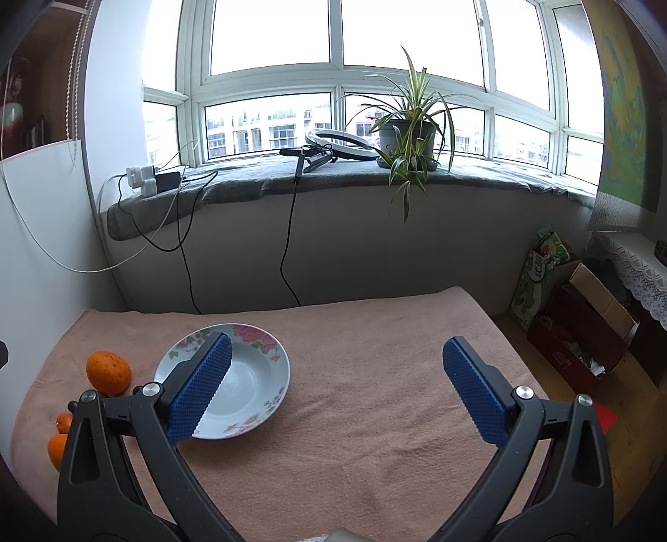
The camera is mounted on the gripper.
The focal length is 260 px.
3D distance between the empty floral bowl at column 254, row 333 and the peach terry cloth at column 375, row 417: 18.8 cm
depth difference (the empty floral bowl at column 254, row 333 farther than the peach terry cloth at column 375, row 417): 8.5 cm
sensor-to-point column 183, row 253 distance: 48.5 cm
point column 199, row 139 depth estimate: 102.1 cm
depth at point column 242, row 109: 102.7 cm
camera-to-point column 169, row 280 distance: 50.8 cm
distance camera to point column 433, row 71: 101.4 cm
